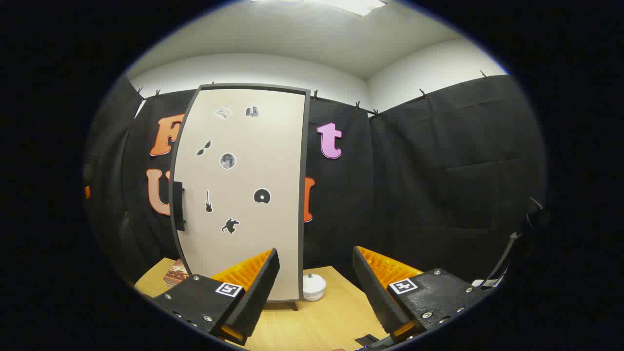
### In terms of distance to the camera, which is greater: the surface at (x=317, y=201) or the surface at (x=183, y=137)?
surface at (x=317, y=201)

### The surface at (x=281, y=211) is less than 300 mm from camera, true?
No

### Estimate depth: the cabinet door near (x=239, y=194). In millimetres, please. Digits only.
383

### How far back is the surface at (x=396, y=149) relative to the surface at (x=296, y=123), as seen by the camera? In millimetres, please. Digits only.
571

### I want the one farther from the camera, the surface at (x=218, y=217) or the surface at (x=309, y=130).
surface at (x=309, y=130)

